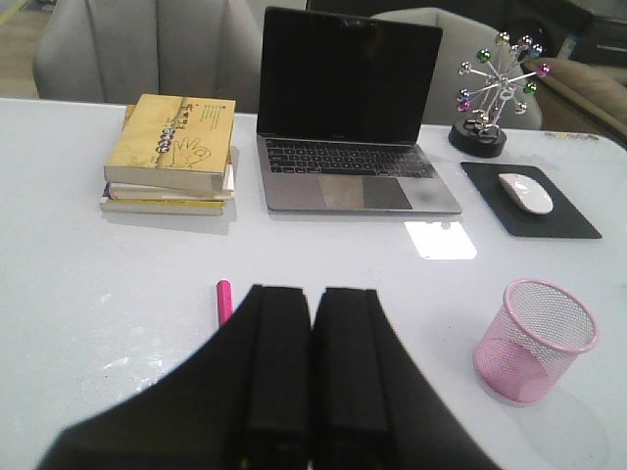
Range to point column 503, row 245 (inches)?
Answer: Estimated at 27.7 in.
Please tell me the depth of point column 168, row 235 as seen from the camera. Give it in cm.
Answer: 60.5 cm or so.
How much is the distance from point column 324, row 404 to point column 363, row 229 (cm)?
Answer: About 60.6 cm apart.
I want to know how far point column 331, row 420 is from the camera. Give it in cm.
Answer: I'd estimate 7.3 cm.
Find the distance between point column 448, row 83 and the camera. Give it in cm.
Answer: Looks like 112.0 cm.
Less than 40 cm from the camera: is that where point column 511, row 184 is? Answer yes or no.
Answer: No
